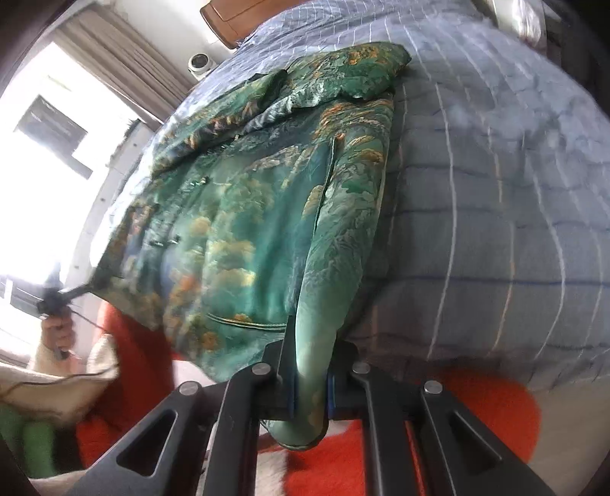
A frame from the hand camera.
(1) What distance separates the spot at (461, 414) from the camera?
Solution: 1.9 in
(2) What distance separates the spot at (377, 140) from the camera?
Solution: 5.9 in
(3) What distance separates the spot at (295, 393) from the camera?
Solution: 2.9 in
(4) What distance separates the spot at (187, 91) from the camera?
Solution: 69.4 in
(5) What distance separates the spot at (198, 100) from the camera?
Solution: 27.0 in
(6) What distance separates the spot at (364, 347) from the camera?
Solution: 5.1 in
